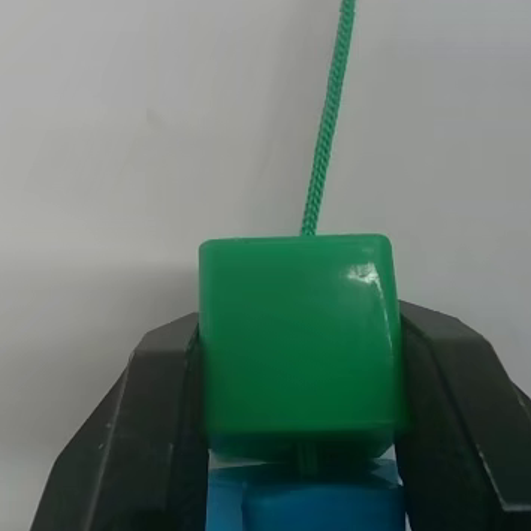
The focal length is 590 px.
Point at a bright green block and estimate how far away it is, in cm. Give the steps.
Position in the image: (299, 328)
Opposite edges: (298, 236), (305, 441)
Span in pixels = √((305 - 298)² + (441 - 236)²) = 205 px
Real span ≈ 2.8 cm
Depth = focal length · real span / span in pixels = 590 · 2.8 / 205 = 8.1 cm
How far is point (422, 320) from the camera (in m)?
0.081
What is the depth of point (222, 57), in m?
0.120
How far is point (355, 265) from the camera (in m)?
0.084
